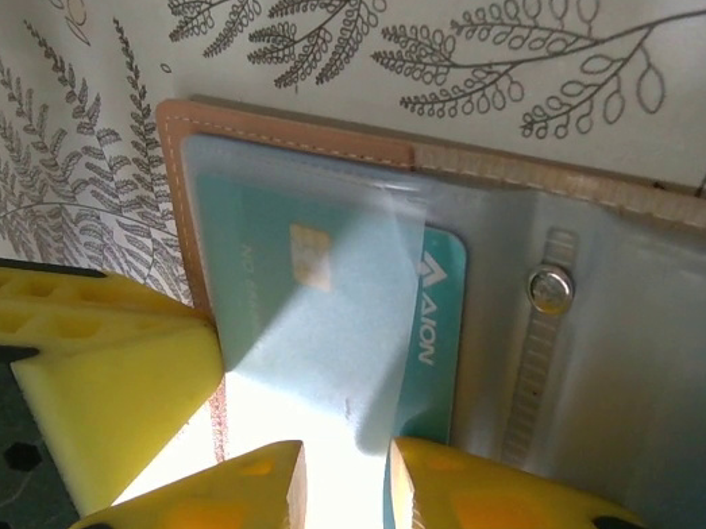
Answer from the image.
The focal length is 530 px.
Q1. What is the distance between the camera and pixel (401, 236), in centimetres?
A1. 7.9 centimetres

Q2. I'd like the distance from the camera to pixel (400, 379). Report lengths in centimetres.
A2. 9.0 centimetres

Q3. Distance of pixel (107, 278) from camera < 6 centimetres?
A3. No

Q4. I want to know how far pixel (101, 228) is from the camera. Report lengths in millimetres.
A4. 151 millimetres

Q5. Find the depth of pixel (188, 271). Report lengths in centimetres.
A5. 12.5 centimetres

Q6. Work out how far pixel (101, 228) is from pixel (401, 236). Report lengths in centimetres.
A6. 10.8 centimetres

